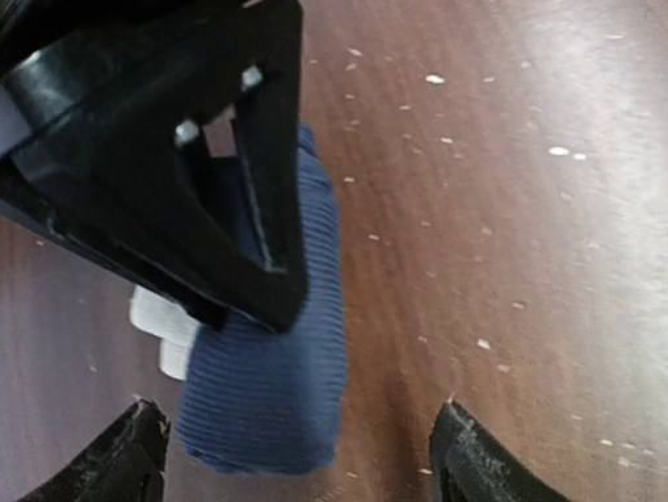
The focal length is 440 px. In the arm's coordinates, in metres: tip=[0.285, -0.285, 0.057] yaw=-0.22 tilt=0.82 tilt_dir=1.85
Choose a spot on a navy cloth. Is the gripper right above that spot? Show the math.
Navy cloth: at (260, 402)
Going straight down, the gripper lands at: (321, 417)
Offset right in the image ≈ -0.014 m
Offset up in the image ≈ 0.004 m
Image right, in the arm's axes = (cos(yaw), sin(yaw)) = (cos(-0.22), sin(-0.22)) = (0.976, -0.218)
Image up, in the arm's axes = (-sin(yaw), cos(yaw)) = (0.218, 0.976)
Move = offset right × image right + offset up × image up = -0.014 × (0.976, -0.218) + 0.004 × (0.218, 0.976) = (-0.013, 0.007) m
Target = tip + move = (0.285, -0.285) + (-0.013, 0.007) = (0.272, -0.278) m
Length of the move = √((-0.013)² + 0.007²) = 0.015 m
Lined up (within 0.02 m)? 0.015 < 0.02, so yes
